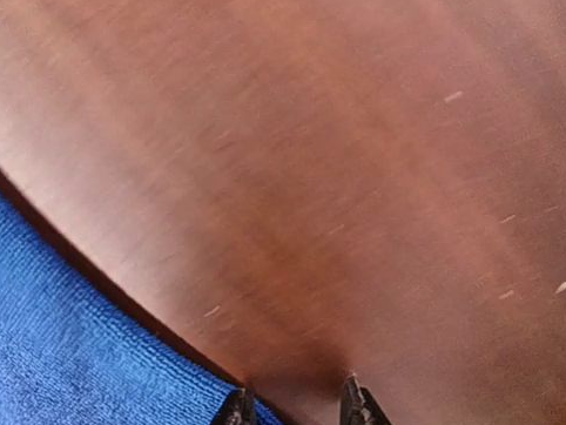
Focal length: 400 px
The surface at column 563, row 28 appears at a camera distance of 9cm.
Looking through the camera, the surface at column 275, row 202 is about 9cm away.
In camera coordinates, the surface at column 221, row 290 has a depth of 9cm.
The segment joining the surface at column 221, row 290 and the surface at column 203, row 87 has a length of 5cm.
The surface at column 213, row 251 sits 9cm from the camera.
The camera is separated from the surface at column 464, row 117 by 9cm.
